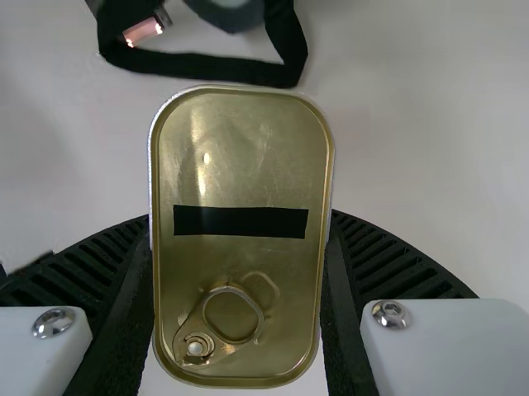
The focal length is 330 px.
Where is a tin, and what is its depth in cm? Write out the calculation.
Location: (240, 173)
Opposite edges: (150, 236), (328, 236)
Size in pixels = 328 − 150 = 178 px
Real size ≈ 5.4 cm
Depth = focal length × real size ÷ size in pixels = 330 × 5.4 ÷ 178 = 10.0 cm
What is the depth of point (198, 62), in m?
0.285
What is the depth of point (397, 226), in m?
0.268
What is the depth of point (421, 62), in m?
0.291
